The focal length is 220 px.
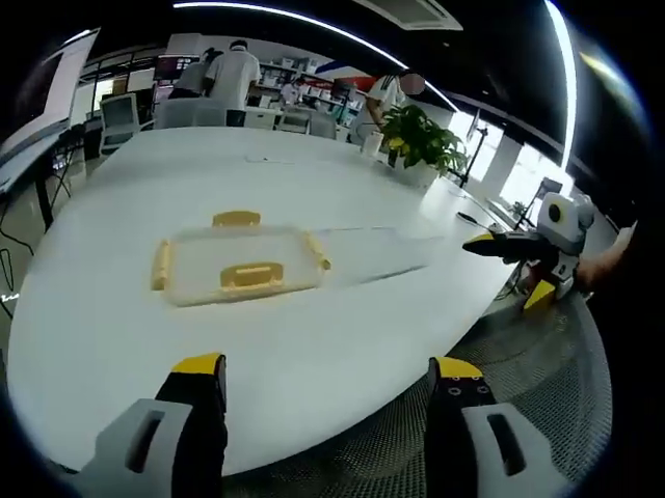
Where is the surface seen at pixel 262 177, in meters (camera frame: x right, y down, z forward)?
(-0.144, -0.171, 0.439)

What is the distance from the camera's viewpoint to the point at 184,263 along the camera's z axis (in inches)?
8.04

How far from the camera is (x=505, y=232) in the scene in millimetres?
239

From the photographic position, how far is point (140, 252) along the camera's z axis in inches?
7.43

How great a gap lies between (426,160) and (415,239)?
0.50 metres

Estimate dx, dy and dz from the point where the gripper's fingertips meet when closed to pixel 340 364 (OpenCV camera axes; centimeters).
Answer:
(1.2, 4.4, 5.3)

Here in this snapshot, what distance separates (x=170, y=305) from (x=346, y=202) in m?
0.38

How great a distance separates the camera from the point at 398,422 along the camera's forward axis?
0.14m

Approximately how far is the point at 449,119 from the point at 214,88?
558.0cm

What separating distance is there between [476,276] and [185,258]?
51.6 cm

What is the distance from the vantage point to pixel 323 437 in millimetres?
122

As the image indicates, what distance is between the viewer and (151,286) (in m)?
0.17

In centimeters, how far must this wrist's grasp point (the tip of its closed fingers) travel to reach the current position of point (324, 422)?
7.6

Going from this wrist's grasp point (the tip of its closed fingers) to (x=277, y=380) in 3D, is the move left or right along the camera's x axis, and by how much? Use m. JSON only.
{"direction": "left", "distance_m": 0.038}

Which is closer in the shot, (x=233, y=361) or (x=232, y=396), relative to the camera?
(x=232, y=396)

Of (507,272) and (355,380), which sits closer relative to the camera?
(355,380)

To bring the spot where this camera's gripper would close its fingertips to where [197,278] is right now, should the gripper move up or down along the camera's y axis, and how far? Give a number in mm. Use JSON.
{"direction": "up", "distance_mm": 28}

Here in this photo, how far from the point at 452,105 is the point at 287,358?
6451 millimetres

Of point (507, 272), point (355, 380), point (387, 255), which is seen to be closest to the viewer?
point (355, 380)

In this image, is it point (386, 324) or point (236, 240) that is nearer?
point (386, 324)

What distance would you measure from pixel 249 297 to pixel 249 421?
0.383 ft

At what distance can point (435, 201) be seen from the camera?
77.3cm

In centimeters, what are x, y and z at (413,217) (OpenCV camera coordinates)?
(21.4, -10.1, 52.8)

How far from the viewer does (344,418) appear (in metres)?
0.14

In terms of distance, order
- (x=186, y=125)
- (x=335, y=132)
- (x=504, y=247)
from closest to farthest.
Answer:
(x=504, y=247) < (x=186, y=125) < (x=335, y=132)

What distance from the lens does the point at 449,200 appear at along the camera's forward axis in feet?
2.99

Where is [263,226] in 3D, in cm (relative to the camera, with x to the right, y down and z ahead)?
(-9.3, -4.3, 30.0)
